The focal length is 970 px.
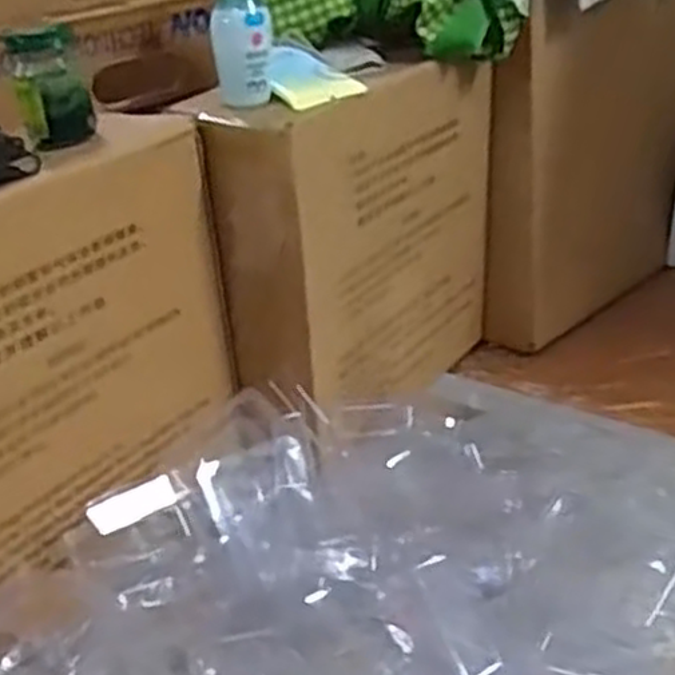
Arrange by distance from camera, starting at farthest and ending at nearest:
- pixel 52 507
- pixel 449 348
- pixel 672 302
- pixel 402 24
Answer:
pixel 672 302, pixel 449 348, pixel 402 24, pixel 52 507

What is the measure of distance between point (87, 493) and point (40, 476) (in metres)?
0.046

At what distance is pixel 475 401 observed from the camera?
839 mm

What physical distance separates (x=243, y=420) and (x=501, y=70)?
36.4 cm

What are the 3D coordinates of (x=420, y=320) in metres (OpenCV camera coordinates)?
(0.068, -0.014, 0.810)

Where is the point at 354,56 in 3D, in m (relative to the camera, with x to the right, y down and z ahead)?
(0.013, -0.215, 0.757)

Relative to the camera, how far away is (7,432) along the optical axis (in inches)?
21.40

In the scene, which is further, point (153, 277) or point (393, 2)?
point (393, 2)

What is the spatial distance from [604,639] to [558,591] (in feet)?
0.136

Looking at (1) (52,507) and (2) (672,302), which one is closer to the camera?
(1) (52,507)

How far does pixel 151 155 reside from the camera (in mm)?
604

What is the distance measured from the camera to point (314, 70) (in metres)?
0.698

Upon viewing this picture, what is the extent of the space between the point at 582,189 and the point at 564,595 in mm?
456

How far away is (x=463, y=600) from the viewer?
56.4cm

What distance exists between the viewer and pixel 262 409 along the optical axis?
0.695 metres

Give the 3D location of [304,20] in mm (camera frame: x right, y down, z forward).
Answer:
(-26, -238, 742)

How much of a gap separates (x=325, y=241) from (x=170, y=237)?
106 mm

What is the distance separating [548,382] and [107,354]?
1.412 feet

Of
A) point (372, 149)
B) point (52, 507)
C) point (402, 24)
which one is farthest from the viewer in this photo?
point (402, 24)

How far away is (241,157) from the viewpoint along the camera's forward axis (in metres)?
0.636

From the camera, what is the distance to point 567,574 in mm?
592

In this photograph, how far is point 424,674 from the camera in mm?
517

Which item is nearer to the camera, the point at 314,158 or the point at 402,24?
the point at 314,158
